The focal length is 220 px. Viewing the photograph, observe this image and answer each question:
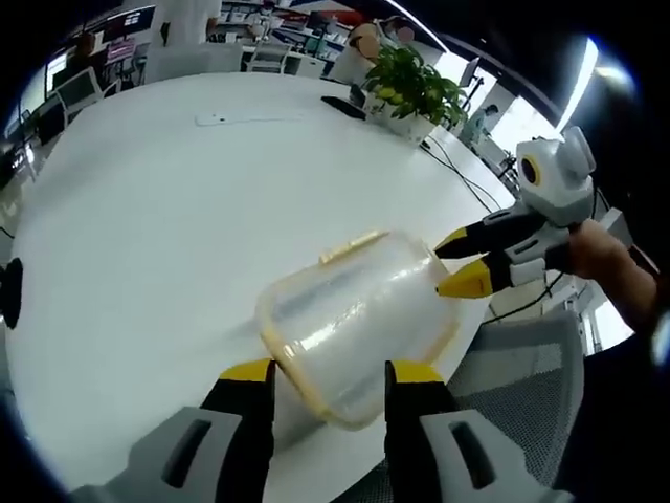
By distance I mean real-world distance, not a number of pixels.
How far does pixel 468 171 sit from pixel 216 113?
3.285 ft

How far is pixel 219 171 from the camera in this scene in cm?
26.7

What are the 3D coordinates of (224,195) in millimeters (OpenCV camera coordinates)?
(-135, -80, 247)

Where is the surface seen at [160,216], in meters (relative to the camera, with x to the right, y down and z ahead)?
(-0.199, -0.049, 0.197)

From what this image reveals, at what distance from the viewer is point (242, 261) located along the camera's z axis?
0.690 ft

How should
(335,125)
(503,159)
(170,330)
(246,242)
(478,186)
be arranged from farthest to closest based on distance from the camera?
(503,159) → (478,186) → (335,125) → (246,242) → (170,330)

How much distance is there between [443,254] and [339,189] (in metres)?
0.19

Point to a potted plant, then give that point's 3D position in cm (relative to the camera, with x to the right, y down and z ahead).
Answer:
[414, 89], at (25.5, -52.6, 50.5)

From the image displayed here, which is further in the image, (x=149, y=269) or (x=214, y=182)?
(x=214, y=182)

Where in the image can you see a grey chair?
(523, 388)

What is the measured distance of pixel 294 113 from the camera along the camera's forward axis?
46.8 cm

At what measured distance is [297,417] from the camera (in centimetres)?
14.9

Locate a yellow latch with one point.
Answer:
[351, 246]

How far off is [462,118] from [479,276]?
69.6 centimetres

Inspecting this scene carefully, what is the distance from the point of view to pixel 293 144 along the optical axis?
37.1 cm

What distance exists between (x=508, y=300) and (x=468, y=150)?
68.21 inches

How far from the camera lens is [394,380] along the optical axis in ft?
0.28

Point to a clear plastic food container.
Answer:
(351,314)

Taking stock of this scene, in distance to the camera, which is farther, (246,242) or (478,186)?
(478,186)

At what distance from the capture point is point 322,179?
334mm

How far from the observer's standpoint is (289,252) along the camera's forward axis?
0.780 feet

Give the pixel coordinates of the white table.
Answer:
(157, 210)
